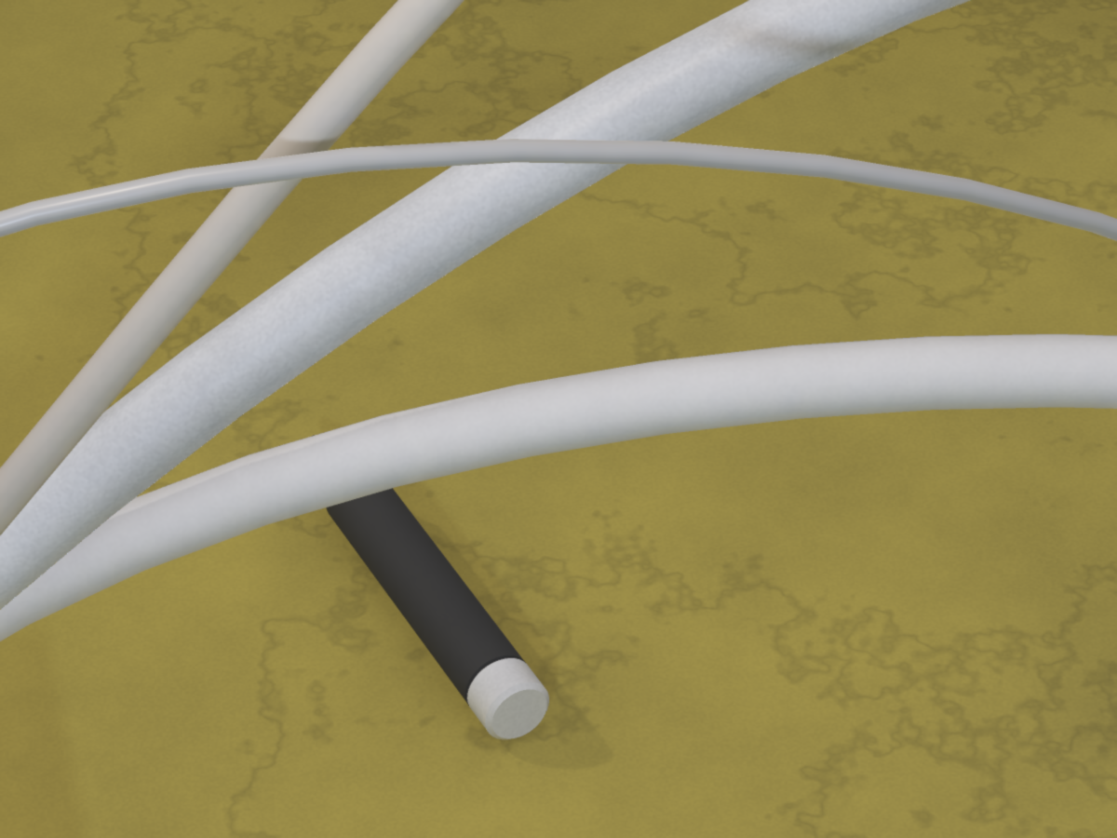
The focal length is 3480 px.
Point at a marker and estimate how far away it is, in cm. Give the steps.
Position in the image: (444, 614)
Edge pixels: (413, 630), (469, 589)
Span in the image = √((469 - 413)² + (630 - 589)²) = 69 px
Real span ≈ 1.4 cm
Depth = focal length × real span / span in the image = 3480 × 1.4 / 69 = 70.6 cm
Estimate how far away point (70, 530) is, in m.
0.547
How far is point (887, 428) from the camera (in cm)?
76.2
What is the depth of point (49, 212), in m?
0.447
